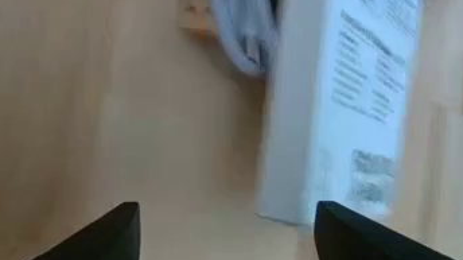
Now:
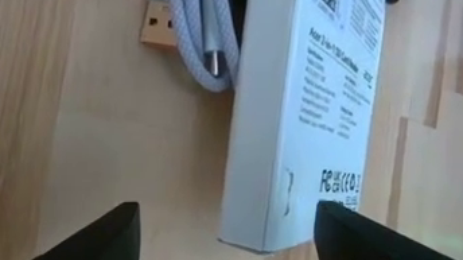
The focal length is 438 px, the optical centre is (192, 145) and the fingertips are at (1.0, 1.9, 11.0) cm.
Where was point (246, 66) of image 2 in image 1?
[282, 50]
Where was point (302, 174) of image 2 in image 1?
[336, 153]
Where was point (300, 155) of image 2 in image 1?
[334, 135]
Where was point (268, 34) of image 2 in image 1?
[303, 19]
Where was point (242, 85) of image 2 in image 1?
[278, 68]
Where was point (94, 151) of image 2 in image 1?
[137, 135]
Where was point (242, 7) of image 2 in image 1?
out of view
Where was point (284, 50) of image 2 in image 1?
[318, 34]
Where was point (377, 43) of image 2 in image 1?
[411, 29]
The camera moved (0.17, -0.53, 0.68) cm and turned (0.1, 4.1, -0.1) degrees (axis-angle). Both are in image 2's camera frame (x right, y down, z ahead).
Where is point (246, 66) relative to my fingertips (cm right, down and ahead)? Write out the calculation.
Same point in image 1: (282, 50)
Lens distortion: small
Corrected for the turn = (282, 50) rotated by (-0.1, -4.1, 0.1) degrees = (250, 52)
Disparity in y = 52 - 66 = -14 px
Pixels from centre = 52 - 145 = -93 px
Depth = (focal length × move down - pixels from centre × move ahead) / disparity = (438 × (-0.53) - (-93) × 0.68) / (-14) = (-232.14 - (-63.24)) / (-14) = -168.9 / (-14) = 12.1 cm
Right of the camera = (x - centre x) × depth / focal length = (246 - 192) × 12.1 / 438 = 1.5 cm
Down from the camera = (y - centre y) × depth / focal length = (66 - 145) × 12.1 / 438 = -2.2 cm
Offset = (right, down, depth) - fingertips = (1.5, -2.2, 12.1) - (1.0, 1.9, 11.0) = (0.5, -4.1, 1.1) cm
Between the fingers? no
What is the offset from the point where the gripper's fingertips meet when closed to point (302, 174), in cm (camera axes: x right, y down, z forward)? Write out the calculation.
Same point in image 1: (336, 153)
Lens distortion: small
Corrected for the turn = (336, 153) rotated by (-0.1, -4.1, 0.1) degrees = (302, 154)
Disparity in y = 154 - 174 = -20 px
Pixels from centre = 154 - 145 = 9 px
Depth = (focal length × move down - pixels from centre × move ahead) / disparity = (438 × (-0.53) - 9 × 0.68) / (-20) = (-232.14 - 6.12) / (-20) = -238.26 / (-20) = 11.9 cm
Right of the camera = (x - centre x) × depth / focal length = (302 - 192) × 11.9 / 438 = 3.0 cm
Down from the camera = (y - centre y) × depth / focal length = (174 - 145) × 11.9 / 438 = 0.8 cm
Offset = (right, down, depth) - fingertips = (3.0, 0.8, 11.9) - (1.0, 1.9, 11.0) = (2.0, -1.1, 0.9) cm
Between the fingers? maybe
